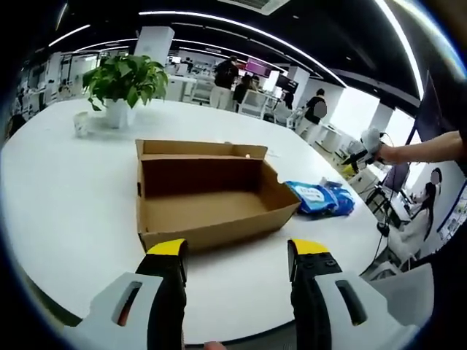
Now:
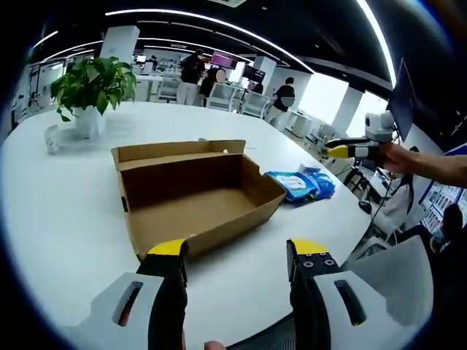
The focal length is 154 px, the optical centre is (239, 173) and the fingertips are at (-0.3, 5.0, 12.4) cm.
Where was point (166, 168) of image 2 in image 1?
[186, 164]
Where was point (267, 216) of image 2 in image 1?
[279, 224]
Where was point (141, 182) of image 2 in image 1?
[161, 174]
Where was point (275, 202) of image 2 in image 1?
[288, 210]
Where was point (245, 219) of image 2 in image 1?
[256, 221]
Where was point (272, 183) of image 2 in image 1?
[288, 191]
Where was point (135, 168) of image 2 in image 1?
[156, 159]
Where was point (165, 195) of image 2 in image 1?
[182, 188]
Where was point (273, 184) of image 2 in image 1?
[289, 193]
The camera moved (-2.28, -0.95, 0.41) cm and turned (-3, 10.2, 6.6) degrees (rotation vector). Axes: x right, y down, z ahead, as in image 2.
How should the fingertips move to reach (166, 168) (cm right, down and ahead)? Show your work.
In image 1: (186, 164)
Lens distortion: too large to triangulate
Depth: about 26.3 cm
Right of the camera: about -13.6 cm
Down from the camera: about -0.9 cm
Offset = (right, down, depth) - fingertips = (-13.6, -0.9, 26.3) - (-0.3, 5.0, 12.4) = (-13.3, -5.9, 13.9) cm
Would the fingertips close on that exact spot? no
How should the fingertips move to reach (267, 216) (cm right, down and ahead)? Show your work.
In image 1: (279, 224)
Lens distortion: too large to triangulate
Depth: about 32.6 cm
Right of the camera: about 6.2 cm
Down from the camera: about 9.5 cm
Offset = (right, down, depth) - fingertips = (6.2, 9.5, 32.6) - (-0.3, 5.0, 12.4) = (6.5, 4.5, 20.2) cm
Would the fingertips close on that exact spot? no
